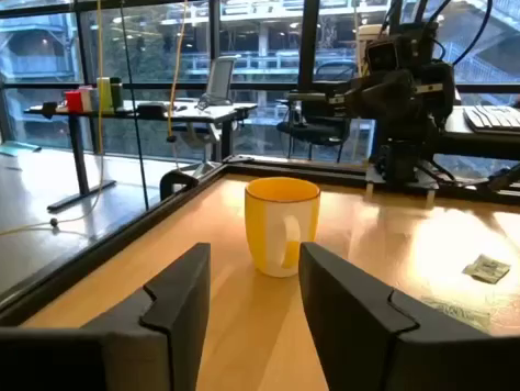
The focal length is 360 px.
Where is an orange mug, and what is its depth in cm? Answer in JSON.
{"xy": [282, 225], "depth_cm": 38.1}
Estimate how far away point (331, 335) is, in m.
0.08
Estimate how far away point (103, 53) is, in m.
3.53
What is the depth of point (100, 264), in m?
0.46
